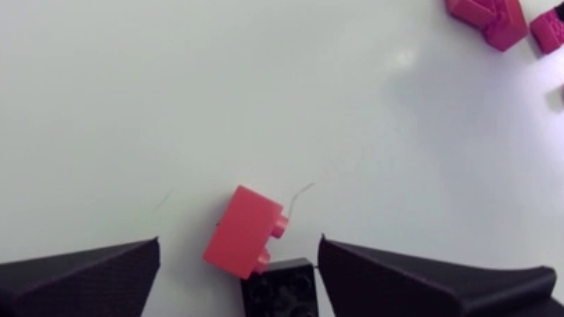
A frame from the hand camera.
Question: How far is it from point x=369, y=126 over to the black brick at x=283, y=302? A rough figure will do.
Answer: 0.10 m

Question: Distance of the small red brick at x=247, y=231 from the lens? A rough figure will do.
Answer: 0.11 m

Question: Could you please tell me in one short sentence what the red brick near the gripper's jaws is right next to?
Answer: The red brick is next to a black studded brick.

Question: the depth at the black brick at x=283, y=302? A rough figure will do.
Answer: 0.12 m

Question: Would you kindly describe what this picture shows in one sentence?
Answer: A gripper's dark jaws are positioned over a white surface with a few toy bricks on it, some of them near the upper right corner.

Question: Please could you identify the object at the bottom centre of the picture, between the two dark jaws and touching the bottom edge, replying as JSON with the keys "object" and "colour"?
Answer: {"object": "toy brick with studs", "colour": "black"}

